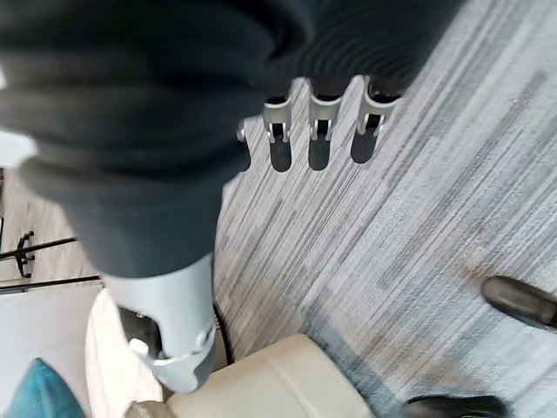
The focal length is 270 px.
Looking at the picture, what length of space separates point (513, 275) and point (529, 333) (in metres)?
0.11

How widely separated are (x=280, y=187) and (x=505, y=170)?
51.4 cm

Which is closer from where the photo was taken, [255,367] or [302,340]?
[255,367]

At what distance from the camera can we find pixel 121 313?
0.07 metres

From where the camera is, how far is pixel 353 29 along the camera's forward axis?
6.1 centimetres

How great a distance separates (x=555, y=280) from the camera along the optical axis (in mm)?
486

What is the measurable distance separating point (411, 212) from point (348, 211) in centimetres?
14.2

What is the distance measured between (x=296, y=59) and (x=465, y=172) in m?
0.65

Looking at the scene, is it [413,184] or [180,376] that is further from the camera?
[413,184]

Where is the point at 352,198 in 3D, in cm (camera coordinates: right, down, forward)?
(22.1, -6.2, 70.1)

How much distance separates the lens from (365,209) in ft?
2.24

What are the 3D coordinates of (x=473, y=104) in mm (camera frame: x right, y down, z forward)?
(432, -248, 574)

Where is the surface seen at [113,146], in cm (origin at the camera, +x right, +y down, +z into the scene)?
(-2.6, -1.3, 4.7)

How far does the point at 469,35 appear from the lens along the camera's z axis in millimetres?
586

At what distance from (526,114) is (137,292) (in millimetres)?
739

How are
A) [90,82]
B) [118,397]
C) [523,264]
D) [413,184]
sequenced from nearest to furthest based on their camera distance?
[90,82]
[523,264]
[413,184]
[118,397]

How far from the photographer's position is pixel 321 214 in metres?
0.75

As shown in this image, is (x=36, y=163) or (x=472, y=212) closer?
(x=36, y=163)

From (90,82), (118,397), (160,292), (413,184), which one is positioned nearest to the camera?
(90,82)

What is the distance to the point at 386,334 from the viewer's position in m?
0.63

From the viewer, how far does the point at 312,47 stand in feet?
0.21

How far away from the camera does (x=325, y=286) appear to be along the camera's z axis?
2.367 feet

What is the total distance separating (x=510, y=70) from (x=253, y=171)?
650 millimetres
